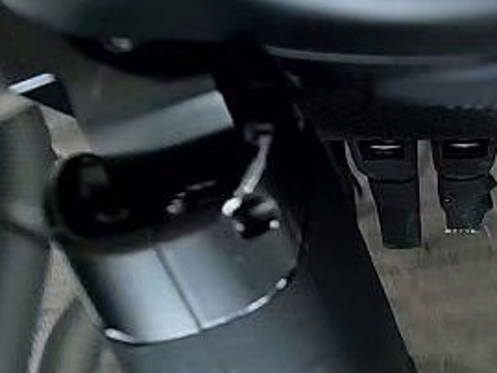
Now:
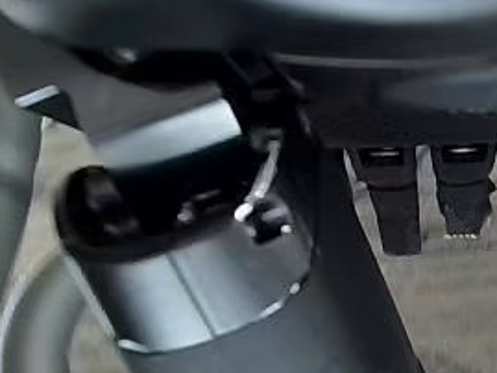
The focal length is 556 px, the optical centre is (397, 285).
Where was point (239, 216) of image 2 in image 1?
moved
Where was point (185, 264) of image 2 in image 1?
moved
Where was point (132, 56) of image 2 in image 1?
on the gripper
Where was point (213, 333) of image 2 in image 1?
moved
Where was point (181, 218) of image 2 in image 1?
on the gripper
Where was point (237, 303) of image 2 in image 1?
moved
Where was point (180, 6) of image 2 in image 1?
on the gripper
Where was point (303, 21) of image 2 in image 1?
on the gripper
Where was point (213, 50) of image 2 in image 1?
on the gripper
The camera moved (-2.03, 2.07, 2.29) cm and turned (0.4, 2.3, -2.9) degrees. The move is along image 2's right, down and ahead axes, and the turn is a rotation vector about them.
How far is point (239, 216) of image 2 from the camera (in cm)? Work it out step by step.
Match in image 1: it moved, so can't triangulate
Depth by eye ~ 6.5 cm
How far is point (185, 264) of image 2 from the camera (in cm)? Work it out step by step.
Match in image 1: it moved, so can't triangulate
Depth by eye ~ 6.5 cm
